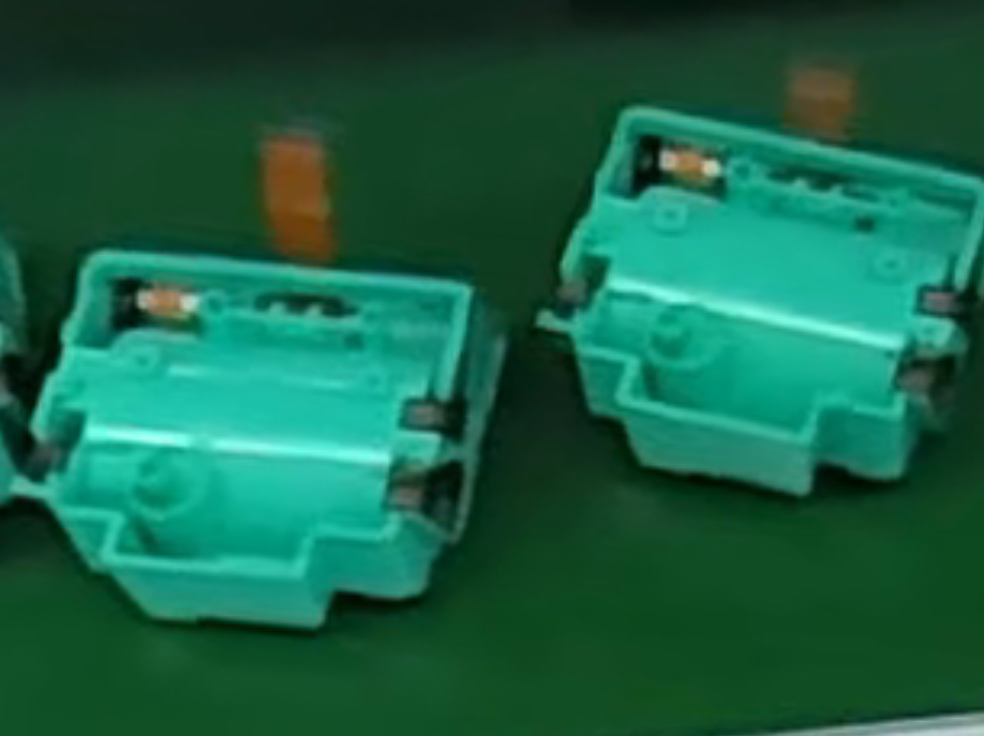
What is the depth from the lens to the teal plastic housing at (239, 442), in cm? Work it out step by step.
Opposite edges: (29, 423), (491, 423)
Physical span across the view ~ 8.7 cm
Span in the image = 491 - 29 = 462 px
Focal length ~ 2500 px
Distance from the camera = focal length * physical span / span in the image = 2500 * 8.7 / 462 = 47.1 cm
